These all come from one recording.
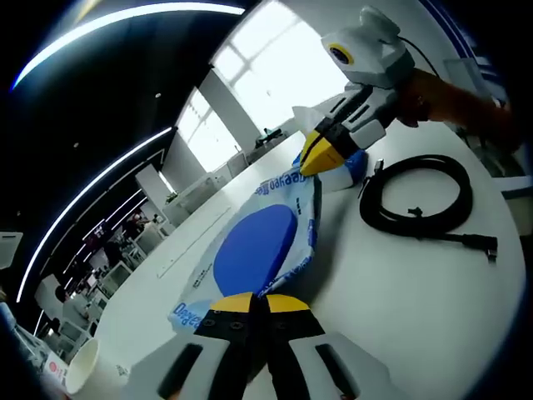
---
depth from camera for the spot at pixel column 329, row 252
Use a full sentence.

The z-distance from the camera to the spot at pixel column 329, row 252 is 15.0cm.

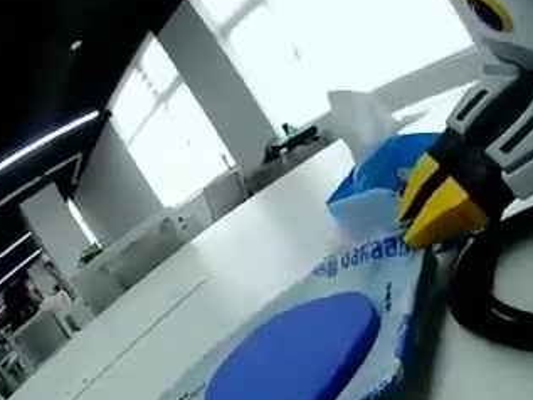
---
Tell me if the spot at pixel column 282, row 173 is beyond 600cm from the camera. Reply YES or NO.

NO

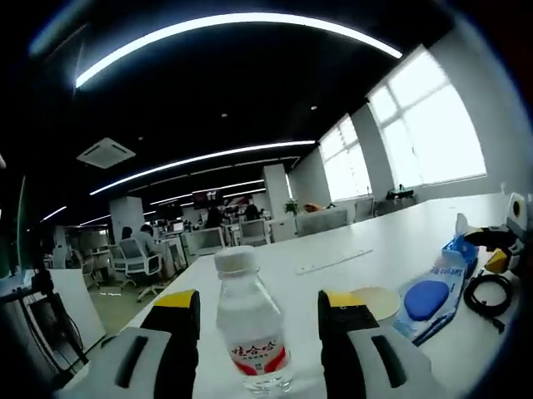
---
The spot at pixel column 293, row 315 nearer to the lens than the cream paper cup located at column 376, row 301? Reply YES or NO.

NO

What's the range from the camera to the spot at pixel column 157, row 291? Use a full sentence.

Relative to the camera, the spot at pixel column 157, row 291 sits at a depth of 215.4cm.

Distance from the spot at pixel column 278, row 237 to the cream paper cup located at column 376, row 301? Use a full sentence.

Measured in 3D, the distance from the cream paper cup located at column 376, row 301 to the spot at pixel column 278, row 237 is 254.3cm.

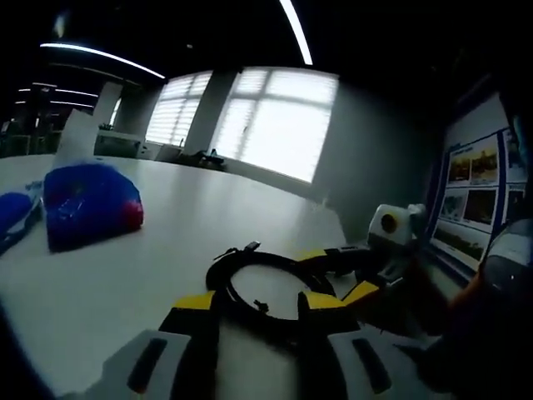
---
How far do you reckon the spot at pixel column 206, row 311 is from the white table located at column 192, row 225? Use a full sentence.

The distance of the spot at pixel column 206, row 311 from the white table located at column 192, row 225 is about 20.1cm.

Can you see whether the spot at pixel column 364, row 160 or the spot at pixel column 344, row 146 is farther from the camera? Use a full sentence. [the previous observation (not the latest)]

As for the spot at pixel column 364, row 160 and the spot at pixel column 344, row 146, the farther away is the spot at pixel column 344, row 146.

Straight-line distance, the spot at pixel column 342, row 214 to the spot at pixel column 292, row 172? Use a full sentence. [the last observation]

Measured point to point, the spot at pixel column 342, row 214 and the spot at pixel column 292, row 172 are 82.7cm apart.

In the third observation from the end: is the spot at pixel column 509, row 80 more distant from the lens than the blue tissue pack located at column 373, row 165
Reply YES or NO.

NO

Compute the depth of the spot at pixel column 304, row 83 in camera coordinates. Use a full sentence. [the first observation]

The camera is separated from the spot at pixel column 304, row 83 by 187.0cm.

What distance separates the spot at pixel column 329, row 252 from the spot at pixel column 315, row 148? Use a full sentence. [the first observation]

Going straight from the spot at pixel column 329, row 252 to the spot at pixel column 315, row 148 covers 10.4cm.

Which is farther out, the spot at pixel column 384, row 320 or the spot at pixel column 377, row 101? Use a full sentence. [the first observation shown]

Looking at the spot at pixel column 384, row 320 and the spot at pixel column 377, row 101, the one further back is the spot at pixel column 377, row 101.

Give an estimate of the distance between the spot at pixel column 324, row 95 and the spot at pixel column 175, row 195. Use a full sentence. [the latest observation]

The vector from the spot at pixel column 324, row 95 to the spot at pixel column 175, row 195 has a length of 249.9cm.

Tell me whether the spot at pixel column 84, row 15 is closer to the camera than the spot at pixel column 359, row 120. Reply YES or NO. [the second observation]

NO

